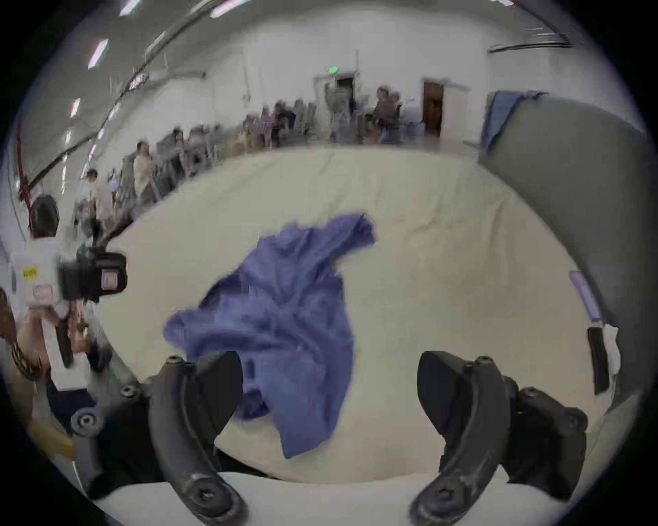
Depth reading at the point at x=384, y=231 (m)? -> 0.446
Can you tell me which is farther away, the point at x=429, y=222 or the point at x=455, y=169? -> point at x=455, y=169
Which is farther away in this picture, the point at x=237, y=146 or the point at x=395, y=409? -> point at x=237, y=146
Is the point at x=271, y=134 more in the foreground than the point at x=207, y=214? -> nope
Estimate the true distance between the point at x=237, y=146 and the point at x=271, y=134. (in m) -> 0.996
